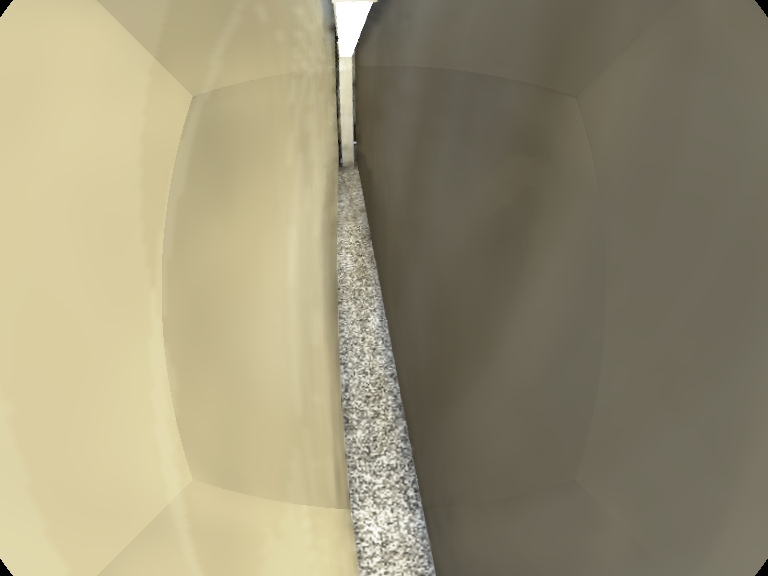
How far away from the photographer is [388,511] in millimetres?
524

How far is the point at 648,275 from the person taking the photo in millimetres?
74

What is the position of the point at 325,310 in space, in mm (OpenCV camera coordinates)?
(-124, 48, 589)

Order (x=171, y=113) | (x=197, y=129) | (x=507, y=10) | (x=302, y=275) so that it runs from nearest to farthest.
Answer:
(x=171, y=113)
(x=197, y=129)
(x=507, y=10)
(x=302, y=275)

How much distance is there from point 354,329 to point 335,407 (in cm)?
40.4

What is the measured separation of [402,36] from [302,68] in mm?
196

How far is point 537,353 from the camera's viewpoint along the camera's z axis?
0.508ft

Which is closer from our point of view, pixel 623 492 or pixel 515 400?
pixel 623 492

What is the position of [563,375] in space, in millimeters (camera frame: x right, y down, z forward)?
(99, 48, 129)

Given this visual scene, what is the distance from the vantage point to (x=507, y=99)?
14.8 cm

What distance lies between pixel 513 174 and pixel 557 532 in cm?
23.7

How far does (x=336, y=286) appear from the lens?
3.495 feet

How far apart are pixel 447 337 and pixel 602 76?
0.997 ft

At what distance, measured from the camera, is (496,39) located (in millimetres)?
135

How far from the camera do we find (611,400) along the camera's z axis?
92 mm

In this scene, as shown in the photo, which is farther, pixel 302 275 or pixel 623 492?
pixel 302 275

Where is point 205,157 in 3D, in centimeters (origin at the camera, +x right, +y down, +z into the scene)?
(-7.8, -5.7, 9.7)

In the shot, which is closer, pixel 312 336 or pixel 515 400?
pixel 515 400

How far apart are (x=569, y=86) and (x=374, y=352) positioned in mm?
858

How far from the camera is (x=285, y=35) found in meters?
0.208

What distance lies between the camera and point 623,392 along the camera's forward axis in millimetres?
85

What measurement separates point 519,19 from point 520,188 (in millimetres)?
117

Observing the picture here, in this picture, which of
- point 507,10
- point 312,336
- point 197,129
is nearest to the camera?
point 197,129
